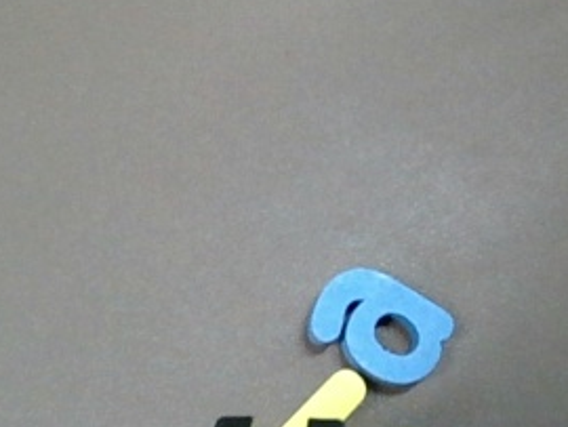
Does a leftward nudge carry the blue foam letter @ (x=379, y=327) away from the centre or toward the centre of the image?
(A) toward the centre
(B) away from the centre
A
Dragging the blue foam letter @ (x=379, y=327) to the left in the image: away from the centre or toward the centre?
(A) away from the centre
(B) toward the centre
B
